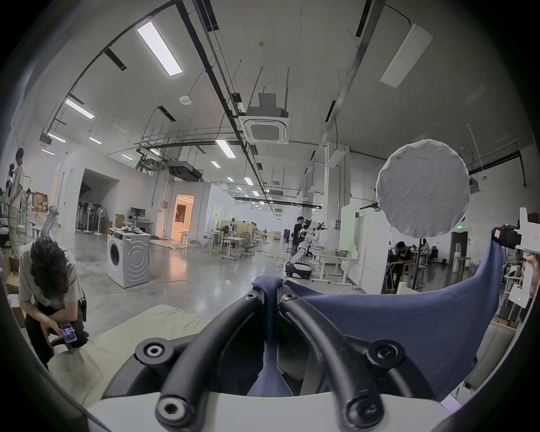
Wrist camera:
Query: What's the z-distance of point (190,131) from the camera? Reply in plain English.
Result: Maybe 5.79 metres.
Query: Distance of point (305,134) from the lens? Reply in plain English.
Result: The depth is 5.79 metres.
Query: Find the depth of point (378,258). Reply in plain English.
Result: Depth: 2.53 metres.
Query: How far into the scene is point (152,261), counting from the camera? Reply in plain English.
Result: It's 3.27 metres away.
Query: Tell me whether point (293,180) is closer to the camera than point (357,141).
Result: nope
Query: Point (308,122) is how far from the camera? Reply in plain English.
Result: Around 5.08 metres.
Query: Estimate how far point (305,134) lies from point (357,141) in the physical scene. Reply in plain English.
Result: 2.17 metres or so.
